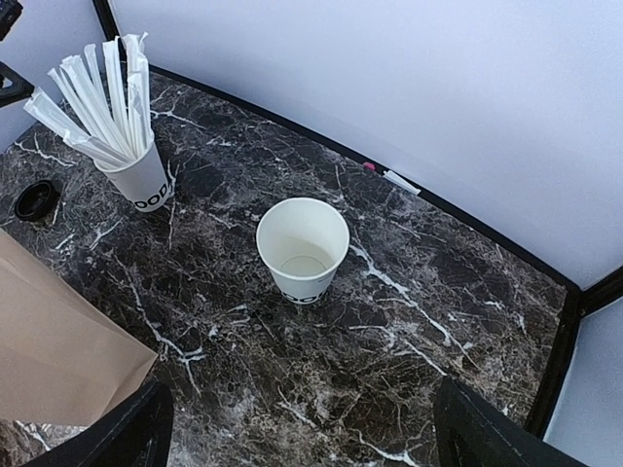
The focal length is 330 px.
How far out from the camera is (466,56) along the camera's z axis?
1.019 ft

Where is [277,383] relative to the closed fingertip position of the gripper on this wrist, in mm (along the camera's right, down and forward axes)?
(-27, 113, 249)

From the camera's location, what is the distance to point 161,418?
92 millimetres

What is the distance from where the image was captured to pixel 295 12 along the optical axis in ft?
1.312

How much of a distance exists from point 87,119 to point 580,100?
0.583m

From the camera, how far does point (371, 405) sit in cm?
32.9

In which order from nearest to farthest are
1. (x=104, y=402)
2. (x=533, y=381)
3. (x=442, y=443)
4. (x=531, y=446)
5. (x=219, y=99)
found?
(x=531, y=446), (x=442, y=443), (x=104, y=402), (x=533, y=381), (x=219, y=99)

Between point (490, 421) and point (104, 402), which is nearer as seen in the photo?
point (490, 421)

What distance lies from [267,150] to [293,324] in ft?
0.921

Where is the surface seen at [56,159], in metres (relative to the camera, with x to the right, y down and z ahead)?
(-0.490, -0.150, 0.531)

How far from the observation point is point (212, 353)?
1.178ft

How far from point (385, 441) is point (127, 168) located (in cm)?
43.4

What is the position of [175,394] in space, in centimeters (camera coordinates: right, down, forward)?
(-14.5, 18.3, 33.3)

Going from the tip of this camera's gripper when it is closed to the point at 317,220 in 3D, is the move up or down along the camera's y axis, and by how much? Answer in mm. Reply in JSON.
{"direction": "up", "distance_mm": 66}

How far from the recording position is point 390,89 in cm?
41.2

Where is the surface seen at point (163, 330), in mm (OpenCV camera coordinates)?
(-170, 117, 371)

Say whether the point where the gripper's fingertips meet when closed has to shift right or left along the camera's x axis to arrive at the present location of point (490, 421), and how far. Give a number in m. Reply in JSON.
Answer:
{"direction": "right", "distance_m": 0.047}

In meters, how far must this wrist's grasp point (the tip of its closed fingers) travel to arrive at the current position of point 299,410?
0.273

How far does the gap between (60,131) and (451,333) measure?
53.8cm

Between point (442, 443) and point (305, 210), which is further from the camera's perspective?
point (305, 210)

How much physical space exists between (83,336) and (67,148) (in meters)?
0.500

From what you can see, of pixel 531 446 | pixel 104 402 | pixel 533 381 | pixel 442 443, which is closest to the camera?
pixel 531 446

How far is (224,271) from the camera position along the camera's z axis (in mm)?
412

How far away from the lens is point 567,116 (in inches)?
10.79

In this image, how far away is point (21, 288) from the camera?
166 mm

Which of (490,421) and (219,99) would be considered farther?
(219,99)

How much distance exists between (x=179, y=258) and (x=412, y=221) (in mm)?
322
